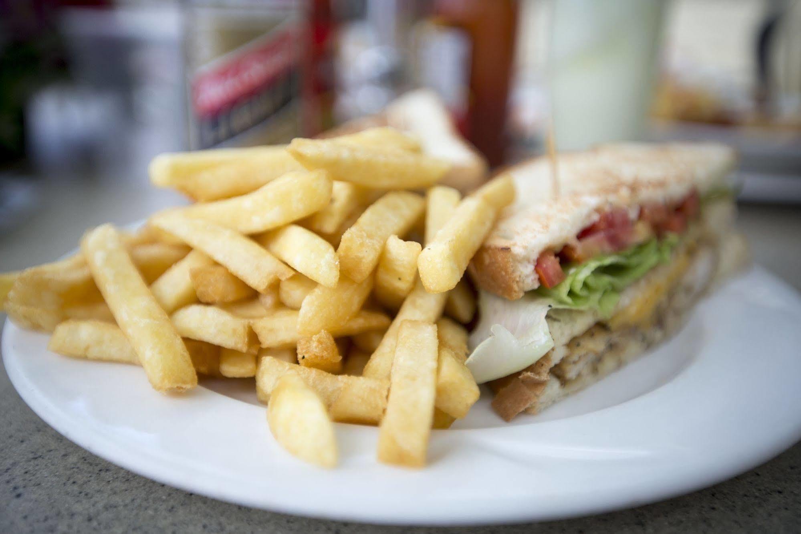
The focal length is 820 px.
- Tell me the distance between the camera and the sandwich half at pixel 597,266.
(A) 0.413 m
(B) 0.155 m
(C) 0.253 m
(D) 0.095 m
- C
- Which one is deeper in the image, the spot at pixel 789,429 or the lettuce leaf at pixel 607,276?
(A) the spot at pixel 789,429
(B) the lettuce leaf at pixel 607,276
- B
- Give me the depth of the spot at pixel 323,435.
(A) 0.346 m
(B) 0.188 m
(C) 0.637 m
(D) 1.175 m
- B
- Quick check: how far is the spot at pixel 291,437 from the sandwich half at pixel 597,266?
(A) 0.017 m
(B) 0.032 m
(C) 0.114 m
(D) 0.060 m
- C
